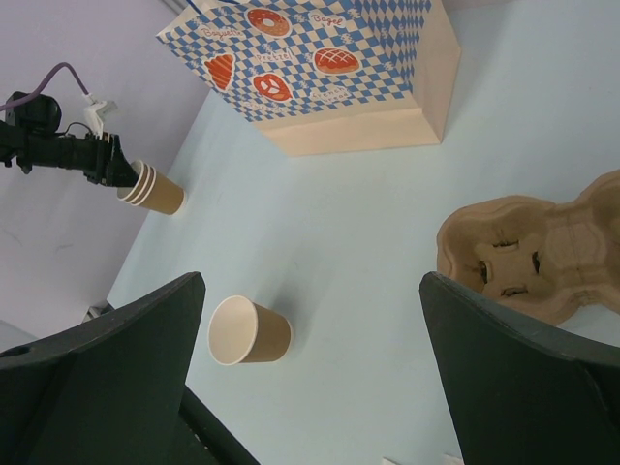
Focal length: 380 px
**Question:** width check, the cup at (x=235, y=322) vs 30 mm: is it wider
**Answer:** yep

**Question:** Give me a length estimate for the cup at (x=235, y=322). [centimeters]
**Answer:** 11.1 cm

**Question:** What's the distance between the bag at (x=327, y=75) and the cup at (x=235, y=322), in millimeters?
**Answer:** 331 mm

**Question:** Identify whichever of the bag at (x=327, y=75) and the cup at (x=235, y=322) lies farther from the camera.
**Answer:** the cup

